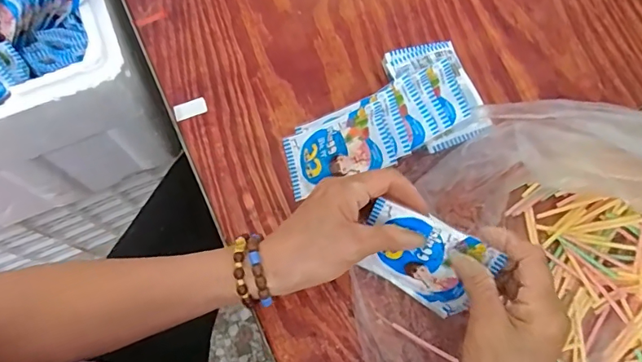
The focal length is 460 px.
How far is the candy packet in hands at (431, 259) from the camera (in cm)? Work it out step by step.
Edges: (369, 203), (495, 275)
Real size ≈ 11.9 cm
Apparent size = √((495 - 369)² + (275 - 203)²) = 145 px
Depth = focal length × real size / apparent size = 460 × 11.9 / 145 = 37.8 cm
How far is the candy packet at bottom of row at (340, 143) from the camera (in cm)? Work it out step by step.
Edges: (289, 173), (393, 133)
Real size ≈ 10.5 cm
Apparent size = √((393 - 289)² + (173 - 133)²) = 111 px
Depth = focal length × real size / apparent size = 460 × 10.5 / 111 = 43.5 cm
